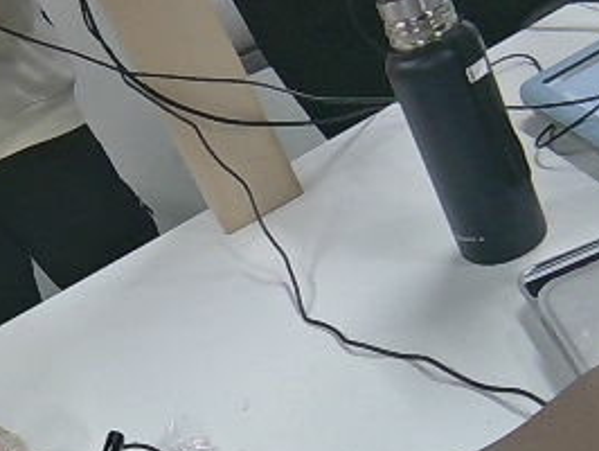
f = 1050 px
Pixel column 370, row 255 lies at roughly 95 cm from the camera.
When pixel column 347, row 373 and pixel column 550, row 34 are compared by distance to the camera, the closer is pixel column 347, row 373.
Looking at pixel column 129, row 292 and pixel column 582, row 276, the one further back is pixel column 129, row 292.
